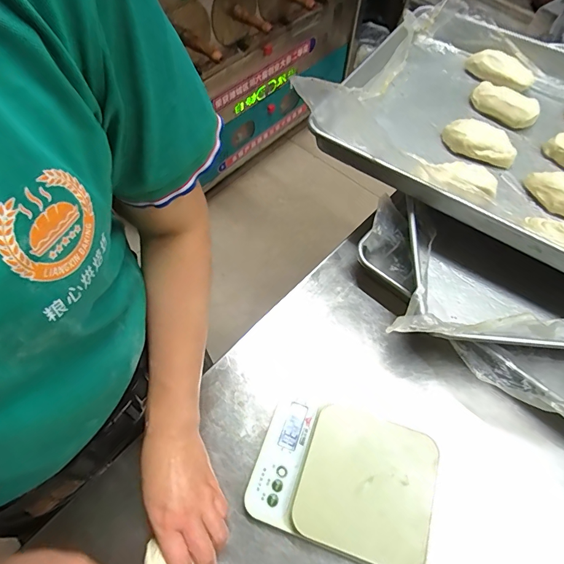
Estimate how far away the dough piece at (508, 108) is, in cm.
61.3
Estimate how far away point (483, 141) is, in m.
0.546
